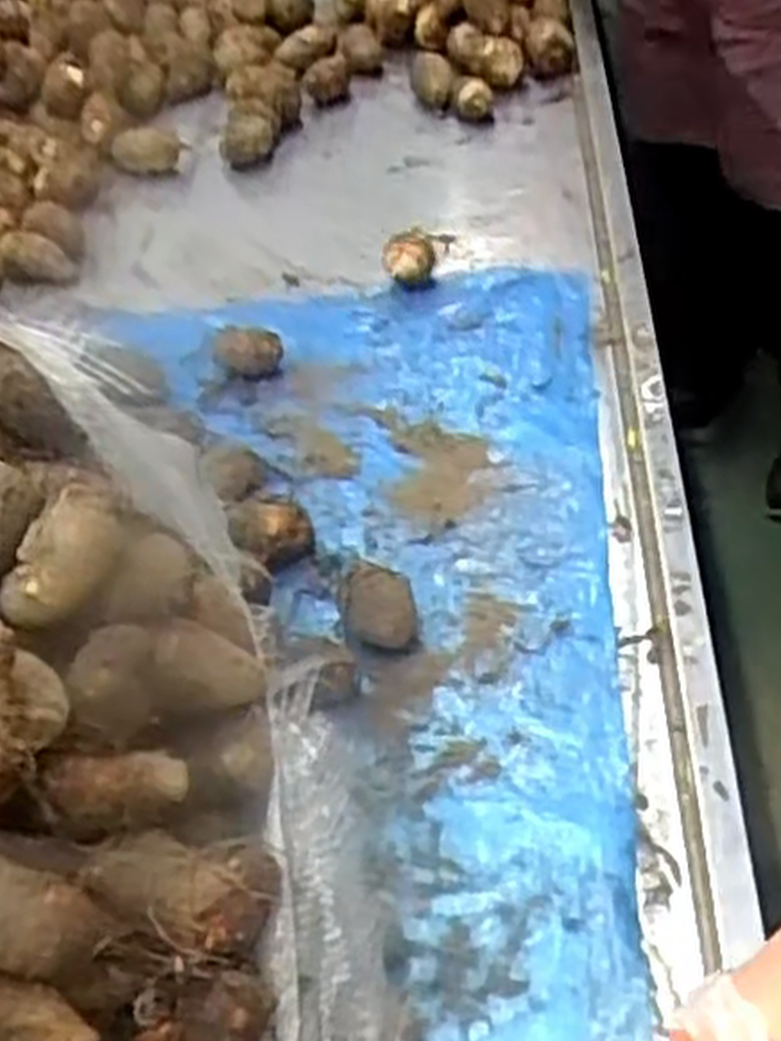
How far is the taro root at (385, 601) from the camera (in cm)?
69.6
